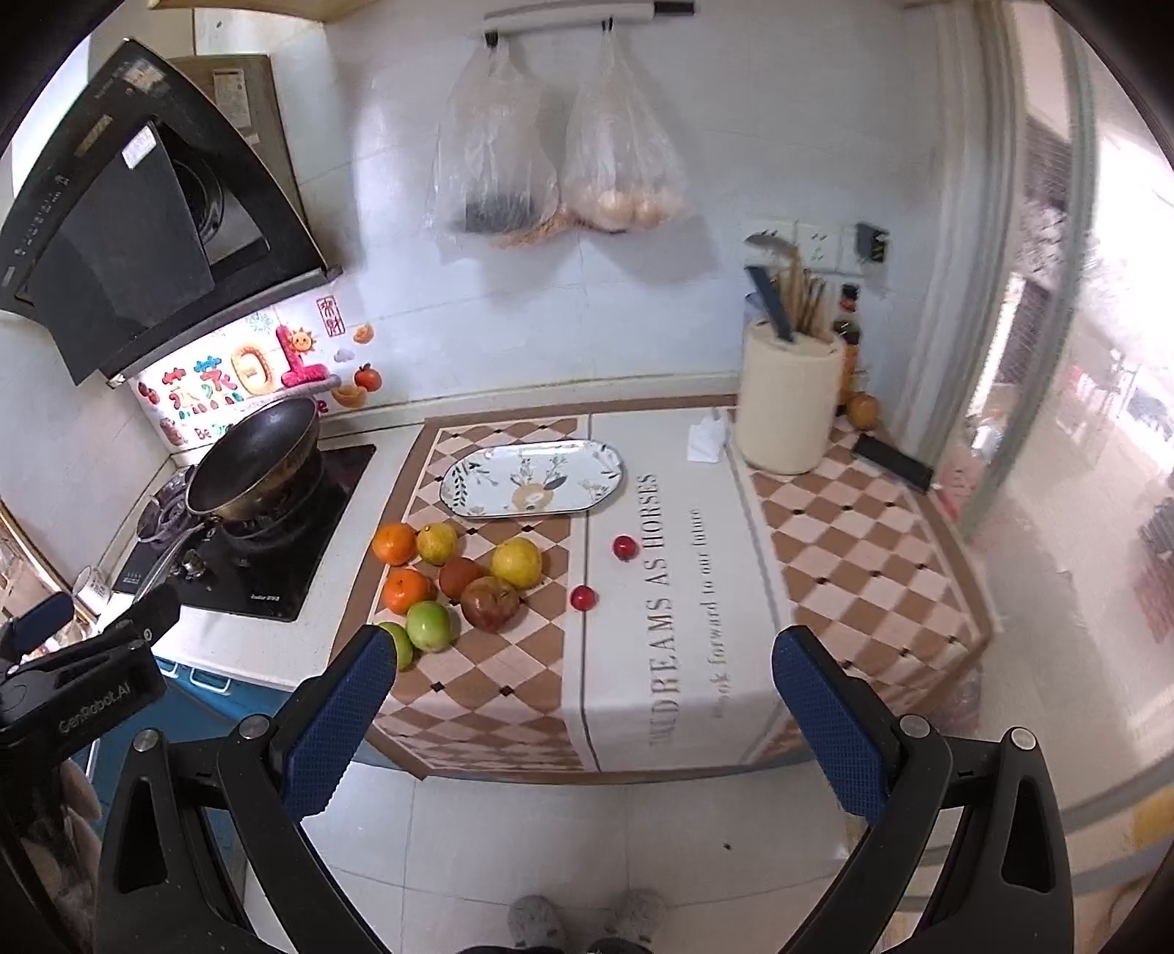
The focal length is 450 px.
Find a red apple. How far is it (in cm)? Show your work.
Position in the image: (489, 602)
Edges: (465, 588), (510, 619)
Size in pixels = √((510 - 465)² + (619 - 588)²) = 55 px
Physical size ≈ 6.3 cm
Depth = focal length · physical size / size in pixels = 450 · 6.3 / 55 = 51.5 cm
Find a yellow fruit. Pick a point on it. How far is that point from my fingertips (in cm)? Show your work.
Where the fingertips would meet: pixel (587, 624), depth ≈ 12.9 cm
Yellow fruit: pixel (517, 563), depth ≈ 53.9 cm
Forward = object depth - fingertip depth = 53.9 - 12.9 = 41.0 cm
Right of the fingertips ≈ -8.1 cm
Down from the fingertips ≈ 4.0 cm
Total distance = √(forward² + right² + down²) = √(41.0² + (-8.1)² + 4.0²) = 42.0 cm
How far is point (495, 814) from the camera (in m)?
0.981
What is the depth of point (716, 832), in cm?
89.3
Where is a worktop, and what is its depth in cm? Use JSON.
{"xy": [866, 587], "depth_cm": 49.9}
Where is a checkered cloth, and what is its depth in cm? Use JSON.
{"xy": [843, 543], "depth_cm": 55.3}
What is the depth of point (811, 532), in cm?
57.5
